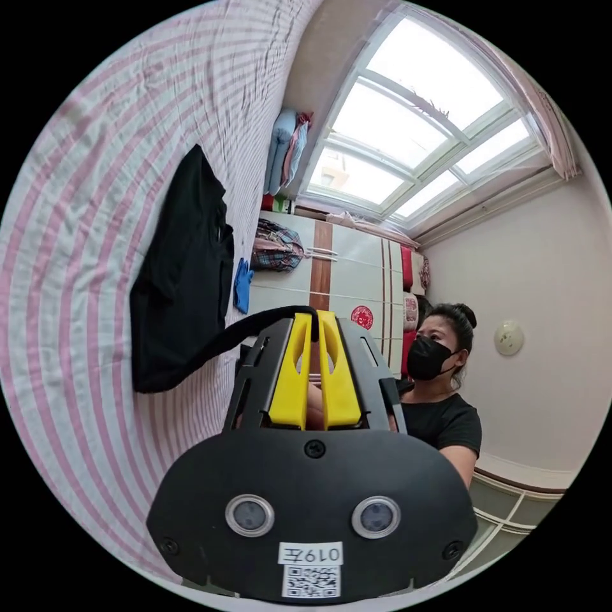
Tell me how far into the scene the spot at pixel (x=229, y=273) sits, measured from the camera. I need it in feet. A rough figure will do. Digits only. 2
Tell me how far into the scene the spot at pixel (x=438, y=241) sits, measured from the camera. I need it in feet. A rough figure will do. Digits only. 7
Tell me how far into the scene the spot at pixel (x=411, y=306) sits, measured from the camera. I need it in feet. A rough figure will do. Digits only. 7
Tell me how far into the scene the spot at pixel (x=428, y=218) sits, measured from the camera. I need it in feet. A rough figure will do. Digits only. 7
